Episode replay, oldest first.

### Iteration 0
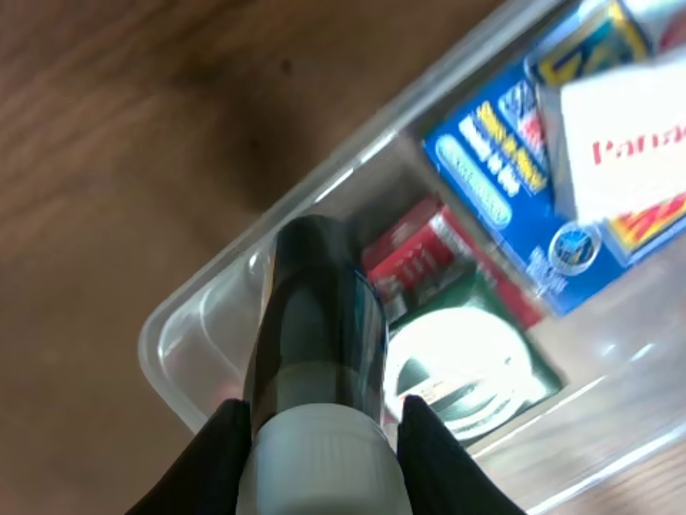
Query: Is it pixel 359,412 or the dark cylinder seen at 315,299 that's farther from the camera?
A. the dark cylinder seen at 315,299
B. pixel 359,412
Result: A.

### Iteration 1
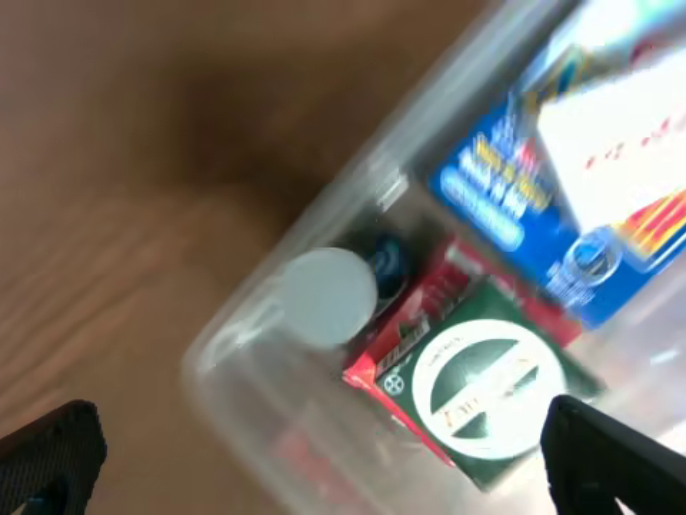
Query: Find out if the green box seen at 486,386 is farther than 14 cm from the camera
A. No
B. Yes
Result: B.
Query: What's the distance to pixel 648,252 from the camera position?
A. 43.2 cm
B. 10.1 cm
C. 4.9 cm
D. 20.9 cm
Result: D.
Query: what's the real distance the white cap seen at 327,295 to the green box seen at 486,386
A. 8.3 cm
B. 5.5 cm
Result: A.
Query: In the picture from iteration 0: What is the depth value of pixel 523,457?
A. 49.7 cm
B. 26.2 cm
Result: B.
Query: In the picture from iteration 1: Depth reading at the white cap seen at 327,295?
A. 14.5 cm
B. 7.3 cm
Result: A.
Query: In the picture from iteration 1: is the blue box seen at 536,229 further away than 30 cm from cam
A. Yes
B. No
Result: B.
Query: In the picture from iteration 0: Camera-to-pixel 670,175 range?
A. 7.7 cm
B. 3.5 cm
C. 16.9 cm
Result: C.
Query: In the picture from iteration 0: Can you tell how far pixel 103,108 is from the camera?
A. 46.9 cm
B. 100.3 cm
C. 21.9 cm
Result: C.
